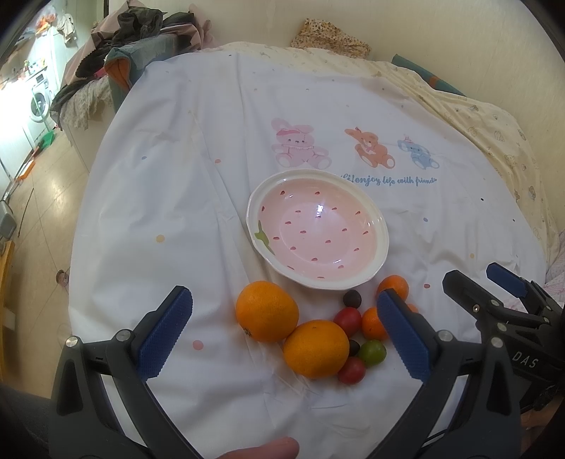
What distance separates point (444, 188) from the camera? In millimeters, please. 402 millimetres
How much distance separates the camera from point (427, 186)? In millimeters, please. 397 millimetres
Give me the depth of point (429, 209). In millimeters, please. 359 millimetres
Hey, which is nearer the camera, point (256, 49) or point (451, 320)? point (451, 320)
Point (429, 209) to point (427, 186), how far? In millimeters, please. 71 millimetres
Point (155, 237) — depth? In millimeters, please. 220 millimetres
